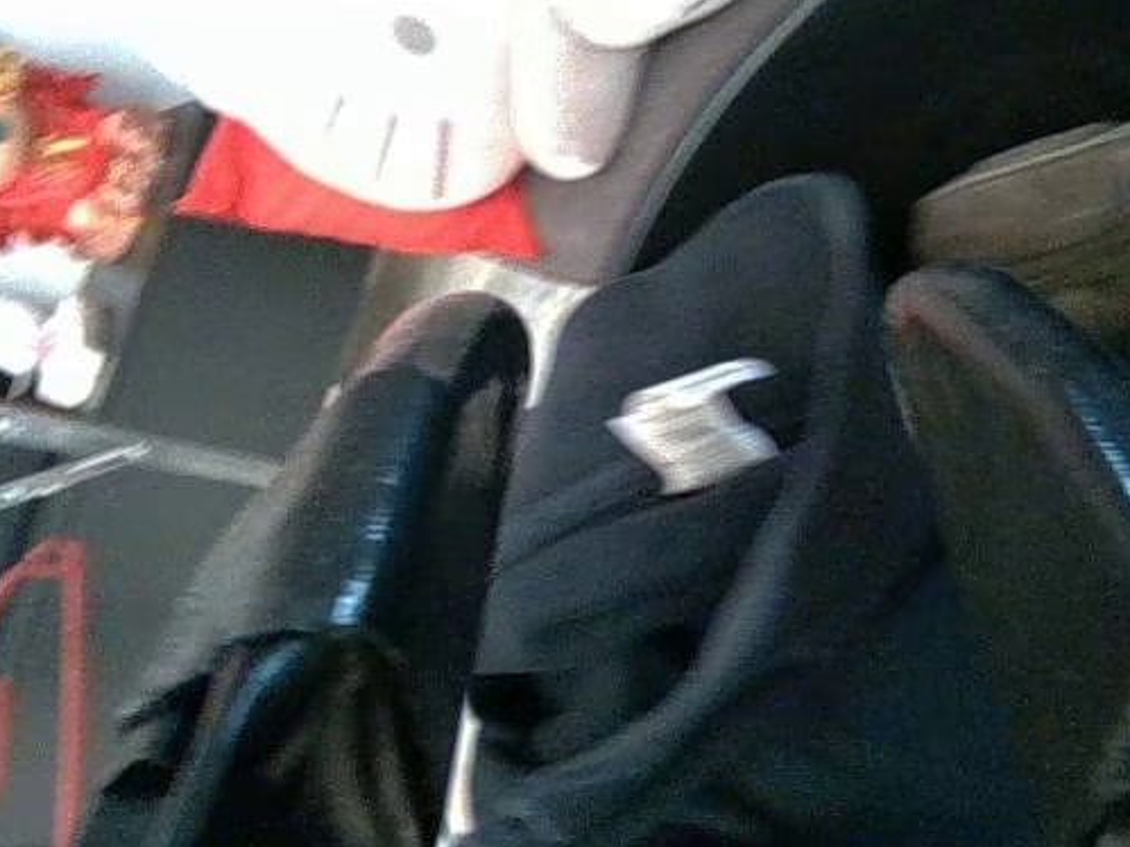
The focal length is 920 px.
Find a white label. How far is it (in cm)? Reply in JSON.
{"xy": [682, 424], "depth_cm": 21.8}
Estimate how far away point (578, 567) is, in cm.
21.1
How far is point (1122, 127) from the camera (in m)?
0.262
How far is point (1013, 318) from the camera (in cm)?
8.3
